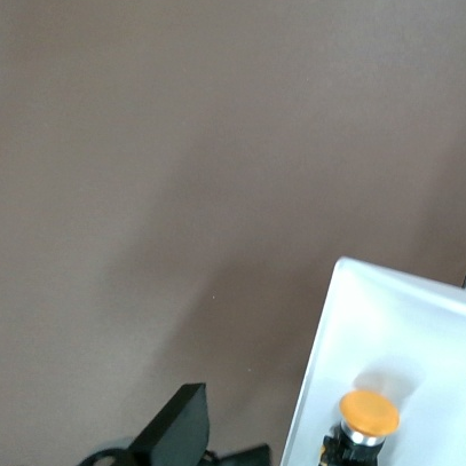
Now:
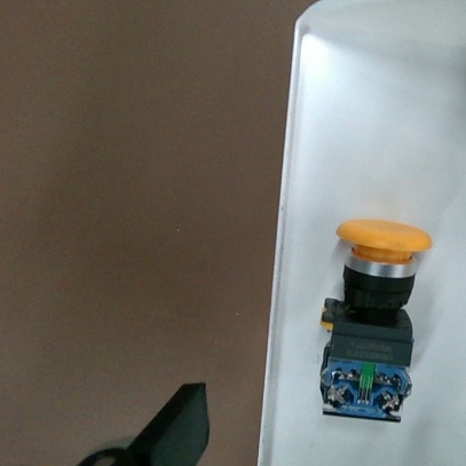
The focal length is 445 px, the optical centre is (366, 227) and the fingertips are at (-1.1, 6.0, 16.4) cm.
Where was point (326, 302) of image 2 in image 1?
[324, 439]
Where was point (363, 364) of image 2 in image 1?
out of view
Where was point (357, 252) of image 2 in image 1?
[349, 422]
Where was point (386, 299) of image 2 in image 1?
[363, 456]
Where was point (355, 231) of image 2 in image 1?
[350, 412]
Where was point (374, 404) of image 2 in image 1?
out of view
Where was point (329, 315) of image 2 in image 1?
[324, 449]
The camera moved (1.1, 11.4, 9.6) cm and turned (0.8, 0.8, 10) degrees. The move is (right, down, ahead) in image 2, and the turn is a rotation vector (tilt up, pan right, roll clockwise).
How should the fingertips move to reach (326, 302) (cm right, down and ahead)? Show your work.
In image 1: (324, 439)
Lens distortion: small
Corrected for the turn = (324, 439) rotated by (-0.8, -0.8, -10) degrees = (356, 451)
Disparity in y = 451 - 302 = 149 px
Pixels from centre = 451 - 227 = 224 px
Depth = (focal length * move down - pixels from centre * move ahead) / disparity = (445 * 11.4 - 224 * 9.6) / 149 = (5073 - 2150.4) / 149 = 2922.6 / 149 = 19.6 cm
Right of the camera = (x - centre x) * depth / focal length = (326 - 366) * 19.6 / 445 = -1.8 cm
Down from the camera = (y - centre y) * depth / focal length = (302 - 227) * 19.6 / 445 = 3.3 cm
From the fingertips = (right, down, depth) - fingertips = (-1.8, 3.3, 19.6) - (-1.1, 6.0, 16.4) = (-0.7, -2.7, 3.2) cm
Would closing now pinch that exact spot? no
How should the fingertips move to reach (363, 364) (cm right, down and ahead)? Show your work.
In image 1: out of view, so can't triangulate
Estimated depth ~ 17.1 cm
Right of the camera = (x - centre x) * depth / focal length = (363 - 366) * 17.1 / 445 = -0.1 cm
Down from the camera = (y - centre y) * depth / focal length = (364 - 227) * 17.1 / 445 = 5.3 cm
From the fingertips = (right, down, depth) - fingertips = (-0.1, 5.3, 17.1) - (-1.1, 6.0, 16.4) = (1.0, -0.7, 0.7) cm
Would closing now pinch that exact spot? maybe
